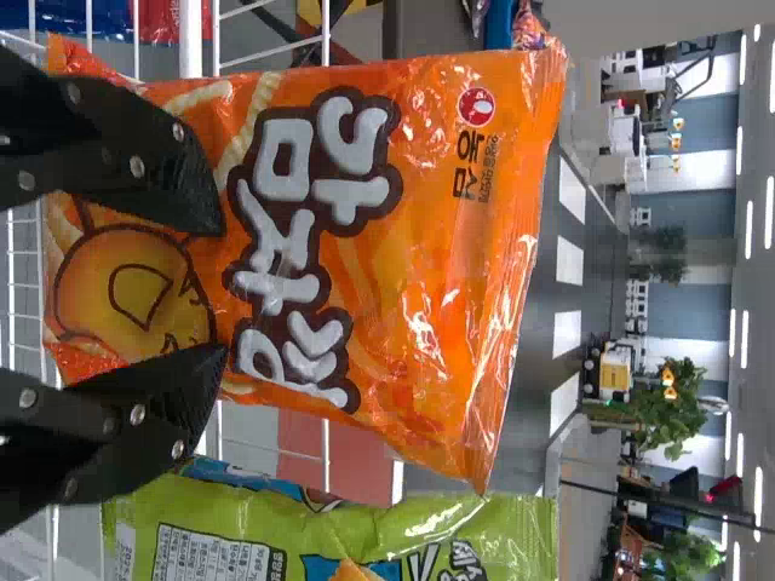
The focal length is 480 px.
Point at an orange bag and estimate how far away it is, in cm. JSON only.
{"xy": [388, 242], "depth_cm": 16.2}
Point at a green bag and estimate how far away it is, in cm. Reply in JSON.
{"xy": [363, 534], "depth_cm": 18.6}
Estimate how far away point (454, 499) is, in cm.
18.9
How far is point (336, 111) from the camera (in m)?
0.17
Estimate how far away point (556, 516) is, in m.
0.18
